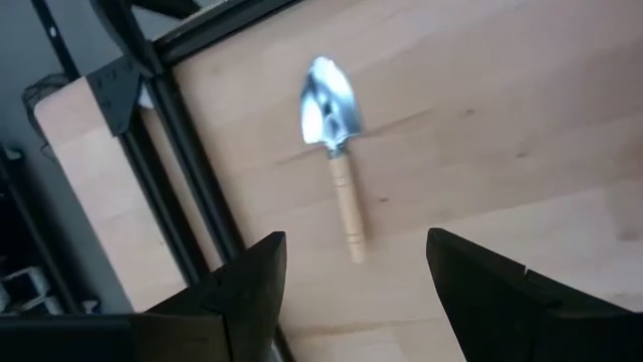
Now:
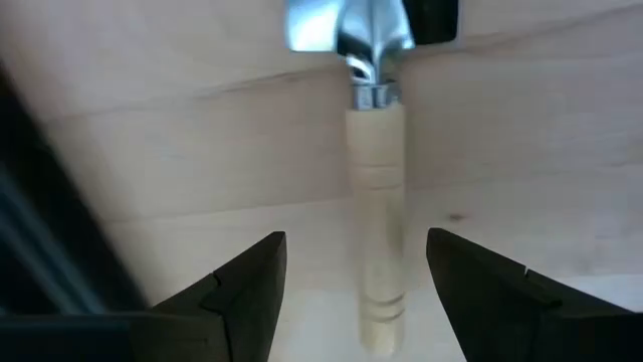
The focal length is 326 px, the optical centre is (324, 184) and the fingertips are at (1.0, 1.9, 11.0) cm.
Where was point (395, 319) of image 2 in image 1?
[360, 243]
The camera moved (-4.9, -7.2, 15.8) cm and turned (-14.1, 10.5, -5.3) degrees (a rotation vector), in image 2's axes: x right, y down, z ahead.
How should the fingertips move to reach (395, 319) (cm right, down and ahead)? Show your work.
Same point in image 1: (360, 243)
Lens distortion: small
Without the rotation = (360, 243) rotated by (14.1, -10.5, 5.3) degrees = (298, 162)
Shift in y = 162 - 319 = -157 px
Pixels from centre = 162 - 184 = -22 px
Depth = (focal length * move down - pixels from centre * move ahead) / shift = (326 * (-7.2) - (-22) * 15.8) / (-157) = (-2347.2 - (-347.6)) / (-157) = -1999.6 / (-157) = 12.7 cm
Right of the camera = (x - centre x) * depth / focal length = (395 - 324) * 12.7 / 326 = 2.8 cm
Down from the camera = (y - centre y) * depth / focal length = (319 - 184) * 12.7 / 326 = 5.3 cm
From the fingertips = (right, down, depth) - fingertips = (2.8, 5.3, 12.7) - (1.0, 1.9, 11.0) = (1.8, 3.4, 1.7) cm
Between the fingers? no
